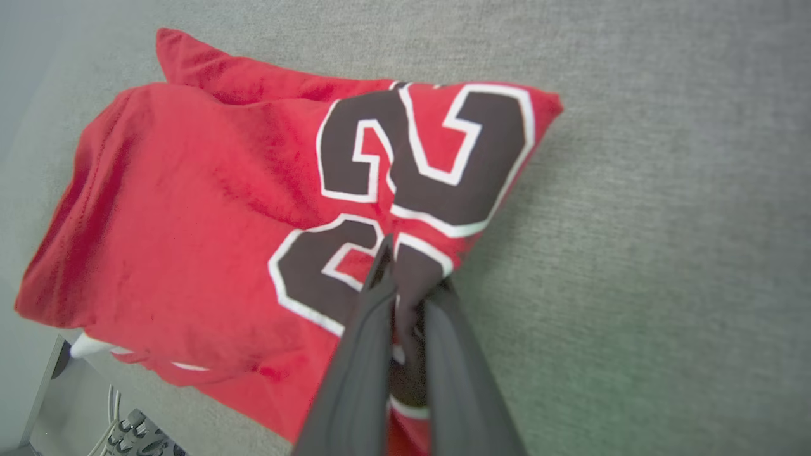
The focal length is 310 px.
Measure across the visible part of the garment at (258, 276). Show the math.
Physical size ≈ 15.8 cm
Opposite edges: (210, 396), (339, 79)
Size in pixels = √((339 − 210)² + (396 − 79)²) = 342 px
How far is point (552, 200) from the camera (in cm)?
10.8
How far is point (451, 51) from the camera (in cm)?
13.7
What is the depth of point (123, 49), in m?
0.28
